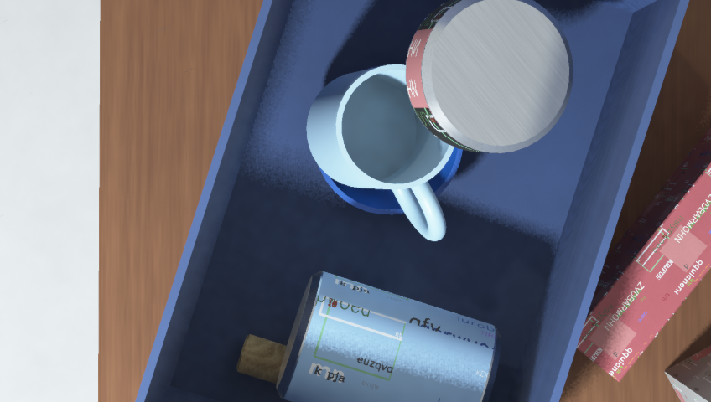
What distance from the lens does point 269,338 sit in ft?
3.498

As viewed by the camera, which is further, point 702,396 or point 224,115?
point 224,115

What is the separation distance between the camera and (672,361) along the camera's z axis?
107.0 centimetres

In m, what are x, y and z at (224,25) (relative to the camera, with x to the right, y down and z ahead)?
(-0.077, -0.103, 1.065)

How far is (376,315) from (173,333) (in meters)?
0.111

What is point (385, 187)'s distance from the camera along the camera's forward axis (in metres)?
0.970

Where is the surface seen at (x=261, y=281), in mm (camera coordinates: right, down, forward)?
(-55, 47, 1065)

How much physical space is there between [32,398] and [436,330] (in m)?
0.776

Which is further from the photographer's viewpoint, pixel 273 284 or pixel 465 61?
pixel 273 284

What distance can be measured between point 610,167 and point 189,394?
0.287 metres

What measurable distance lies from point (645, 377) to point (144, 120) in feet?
1.087

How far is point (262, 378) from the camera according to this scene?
1050mm

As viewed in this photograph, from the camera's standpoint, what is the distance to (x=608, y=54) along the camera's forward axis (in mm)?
1062

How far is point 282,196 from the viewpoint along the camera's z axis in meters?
1.064

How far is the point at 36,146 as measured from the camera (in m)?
1.668

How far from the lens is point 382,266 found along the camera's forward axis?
3.495 ft

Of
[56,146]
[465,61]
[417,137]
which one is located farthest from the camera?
[56,146]

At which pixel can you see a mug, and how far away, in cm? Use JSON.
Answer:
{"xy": [379, 142], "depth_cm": 104.3}
